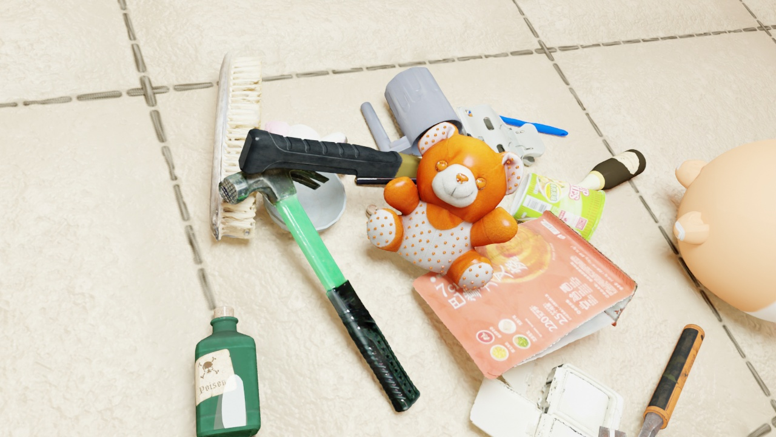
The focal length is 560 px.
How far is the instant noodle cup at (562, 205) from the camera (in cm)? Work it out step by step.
Opposite edges: (515, 193), (601, 217)
Actual size across the view ≈ 12.9 cm
Apparent size = √((601 − 515)² + (217 − 193)²) = 89 px
Distance from the camera = focal length × actual size / apparent size = 560 × 12.9 / 89 = 81.2 cm
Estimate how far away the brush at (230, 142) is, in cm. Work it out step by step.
Opposite edges: (240, 56), (232, 238)
Actual size across the view ≈ 22.8 cm
Apparent size = √((240 − 232)² + (238 − 56)²) = 182 px
Distance from the camera = focal length × actual size / apparent size = 560 × 22.8 / 182 = 70.2 cm
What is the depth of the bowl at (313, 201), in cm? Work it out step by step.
Opposite edges: (263, 202), (346, 202)
Actual size across the view ≈ 10.5 cm
Apparent size = 346 − 263 = 83 px
Distance from the camera = focal length × actual size / apparent size = 560 × 10.5 / 83 = 70.8 cm
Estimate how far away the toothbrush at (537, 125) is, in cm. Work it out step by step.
Opposite edges: (500, 117), (567, 134)
Actual size across the view ≈ 11.5 cm
Apparent size = √((567 − 500)² + (134 − 117)²) = 69 px
Distance from the camera = focal length × actual size / apparent size = 560 × 11.5 / 69 = 93.3 cm
